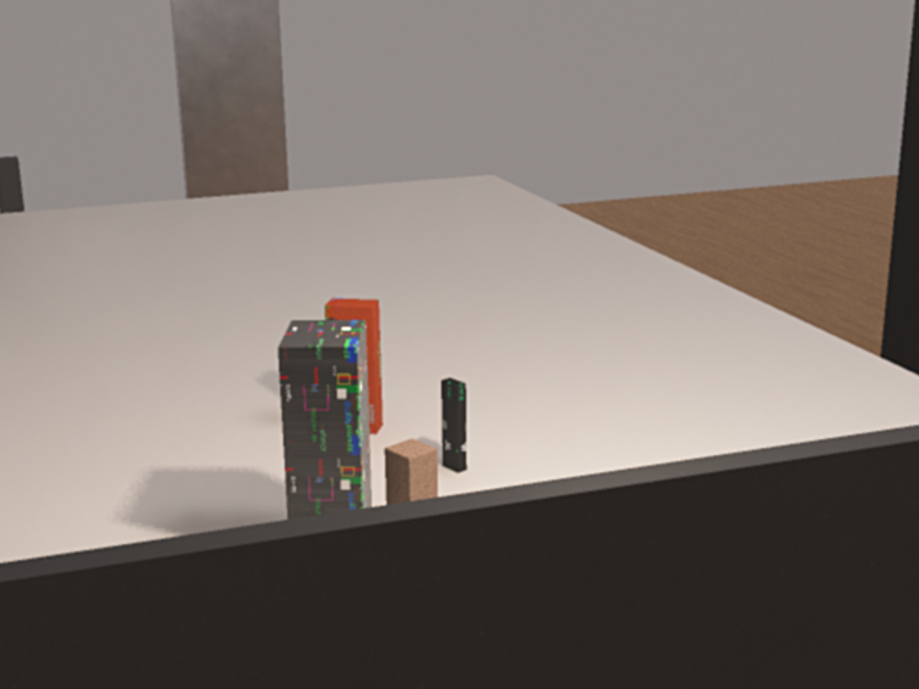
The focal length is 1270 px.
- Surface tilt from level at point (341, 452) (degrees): 90
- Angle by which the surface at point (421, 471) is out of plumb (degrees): 0
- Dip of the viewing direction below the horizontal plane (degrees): 18
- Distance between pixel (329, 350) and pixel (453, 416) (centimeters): 21.5
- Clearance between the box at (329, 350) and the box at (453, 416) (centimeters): 11.5
